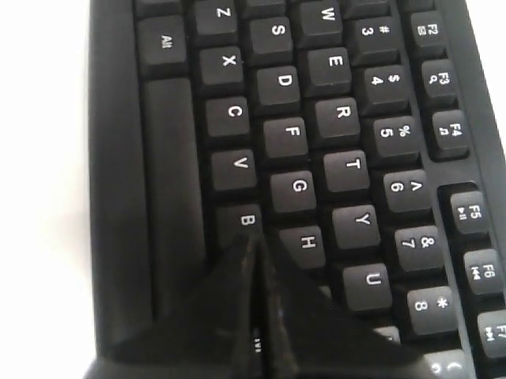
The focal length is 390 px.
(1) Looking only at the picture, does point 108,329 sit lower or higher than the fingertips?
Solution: lower
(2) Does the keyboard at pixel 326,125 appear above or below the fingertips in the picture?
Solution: above
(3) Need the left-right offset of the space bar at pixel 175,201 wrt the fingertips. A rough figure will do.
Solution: left: 3 centimeters
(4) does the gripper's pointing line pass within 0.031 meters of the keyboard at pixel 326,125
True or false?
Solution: false
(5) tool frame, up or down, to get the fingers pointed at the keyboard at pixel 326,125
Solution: up
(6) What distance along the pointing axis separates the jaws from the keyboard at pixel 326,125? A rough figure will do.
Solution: 3 centimeters
